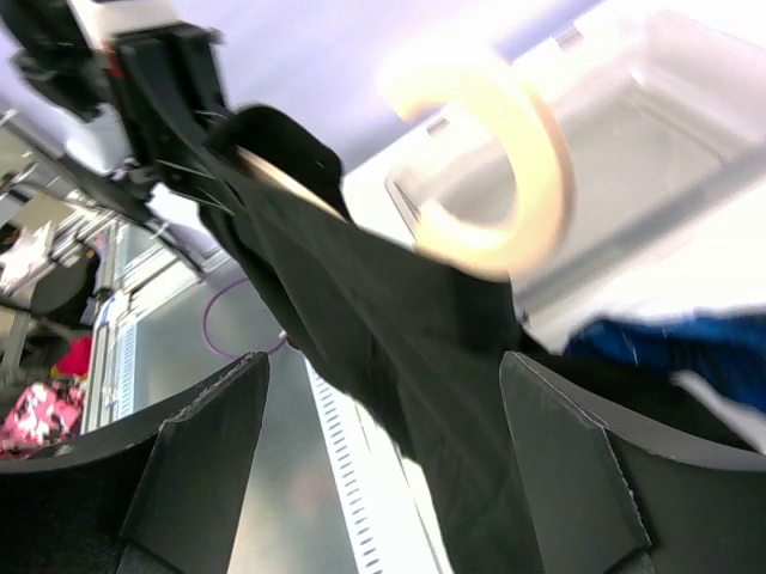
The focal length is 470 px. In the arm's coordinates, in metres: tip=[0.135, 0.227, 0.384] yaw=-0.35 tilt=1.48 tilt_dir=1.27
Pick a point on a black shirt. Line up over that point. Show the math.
Black shirt: at (395, 323)
Going straight down, the gripper lands at: (567, 519)
Offset right in the picture ≈ -0.016 m
Offset up in the picture ≈ 0.039 m
Picture right, in the arm's axes = (cos(yaw), sin(yaw)) = (cos(-0.35), sin(-0.35)) = (0.939, -0.343)
Picture up, in the arm's axes = (-sin(yaw), cos(yaw)) = (0.343, 0.939)
Move = offset right · picture right + offset up · picture up = -0.016 · (0.939, -0.343) + 0.039 · (0.343, 0.939) = (-0.002, 0.042) m
New position = tip + move = (0.135, 0.227) + (-0.002, 0.042) = (0.133, 0.269) m
Distance to move = √((-0.002)² + 0.042²) = 0.042 m
Lined up before the move (within 0.02 m)? 0.042 ≥ 0.02, so no
